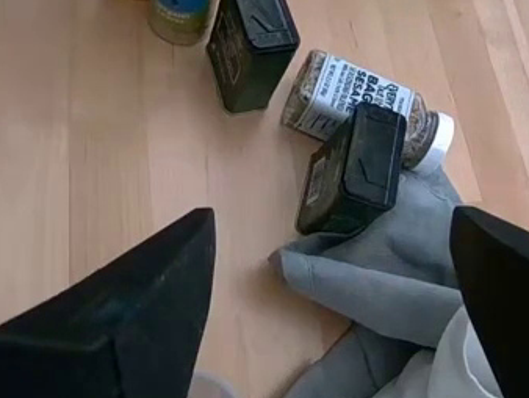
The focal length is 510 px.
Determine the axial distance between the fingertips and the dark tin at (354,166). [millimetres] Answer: 147 millimetres
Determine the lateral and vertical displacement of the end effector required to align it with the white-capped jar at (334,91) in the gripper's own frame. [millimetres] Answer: Right by 23 millimetres and down by 23 millimetres
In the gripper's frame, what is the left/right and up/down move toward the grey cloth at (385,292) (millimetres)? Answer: Right by 42 millimetres and down by 98 millimetres
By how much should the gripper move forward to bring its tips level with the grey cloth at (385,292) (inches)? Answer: 4.5 inches
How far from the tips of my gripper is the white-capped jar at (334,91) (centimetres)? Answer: 22.3 centimetres
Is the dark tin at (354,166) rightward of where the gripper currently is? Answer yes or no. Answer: Yes
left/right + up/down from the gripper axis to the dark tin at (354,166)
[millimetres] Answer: Right by 27 millimetres and down by 44 millimetres
